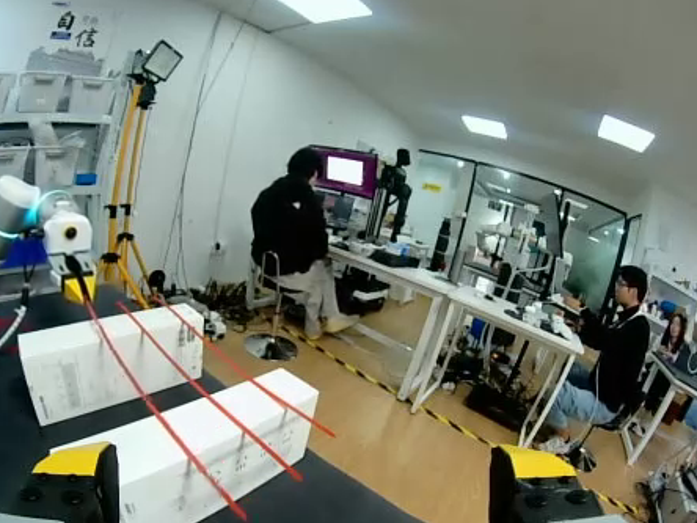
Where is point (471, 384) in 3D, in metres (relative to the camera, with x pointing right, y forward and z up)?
(0.980, 2.318, -0.907)

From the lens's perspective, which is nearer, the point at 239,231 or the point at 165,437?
the point at 165,437

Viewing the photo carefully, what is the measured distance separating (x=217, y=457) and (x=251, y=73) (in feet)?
10.683

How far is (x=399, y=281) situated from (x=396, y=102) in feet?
11.746

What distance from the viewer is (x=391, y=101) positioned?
4440 mm

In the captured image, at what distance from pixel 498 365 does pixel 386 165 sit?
7.292 feet

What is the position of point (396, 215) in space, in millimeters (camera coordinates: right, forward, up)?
(495, 3374, 472)

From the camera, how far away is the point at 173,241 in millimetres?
2517

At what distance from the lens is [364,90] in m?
4.214

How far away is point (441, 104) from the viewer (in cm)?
396.0

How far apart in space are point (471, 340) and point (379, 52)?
3.049 m

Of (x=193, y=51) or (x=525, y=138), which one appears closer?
(x=193, y=51)

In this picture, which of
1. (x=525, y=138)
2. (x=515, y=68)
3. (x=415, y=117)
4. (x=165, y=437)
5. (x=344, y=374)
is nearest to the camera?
(x=165, y=437)

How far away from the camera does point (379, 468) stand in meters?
1.284

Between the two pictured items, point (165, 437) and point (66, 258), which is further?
point (66, 258)

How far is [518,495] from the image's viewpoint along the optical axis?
2.29 inches

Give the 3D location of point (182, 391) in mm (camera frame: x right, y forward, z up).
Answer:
(-247, 424, -192)

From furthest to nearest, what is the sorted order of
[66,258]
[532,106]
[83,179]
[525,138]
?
[525,138] → [532,106] → [83,179] → [66,258]

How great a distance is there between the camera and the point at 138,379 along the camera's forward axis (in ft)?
1.223

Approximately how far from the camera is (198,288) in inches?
112.14

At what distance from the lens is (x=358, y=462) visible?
1.298 meters

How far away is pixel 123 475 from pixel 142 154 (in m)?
2.556

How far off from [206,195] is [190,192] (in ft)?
0.545
